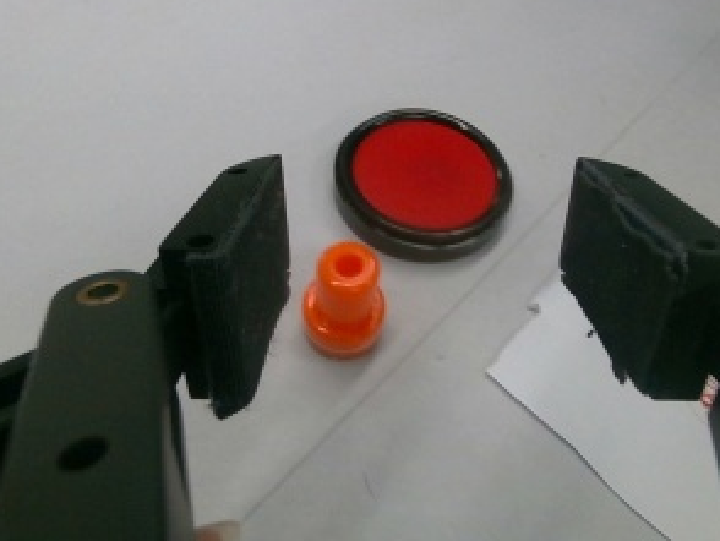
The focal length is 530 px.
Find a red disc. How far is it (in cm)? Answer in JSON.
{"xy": [422, 167], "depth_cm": 20.2}
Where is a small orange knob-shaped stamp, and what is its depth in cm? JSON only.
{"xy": [344, 302], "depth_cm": 14.6}
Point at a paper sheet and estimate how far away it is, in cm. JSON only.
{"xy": [637, 436], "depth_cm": 16.3}
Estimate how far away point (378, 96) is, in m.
0.239
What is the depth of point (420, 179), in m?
0.198
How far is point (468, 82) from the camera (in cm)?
25.4
